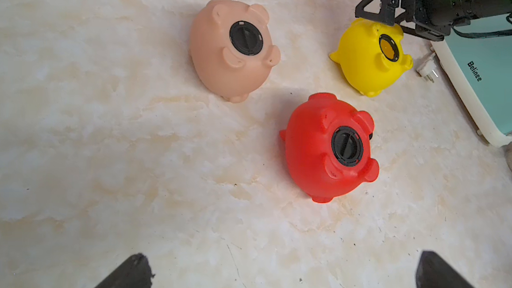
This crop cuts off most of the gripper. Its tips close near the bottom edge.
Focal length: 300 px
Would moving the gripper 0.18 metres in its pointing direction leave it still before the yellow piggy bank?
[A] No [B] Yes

B

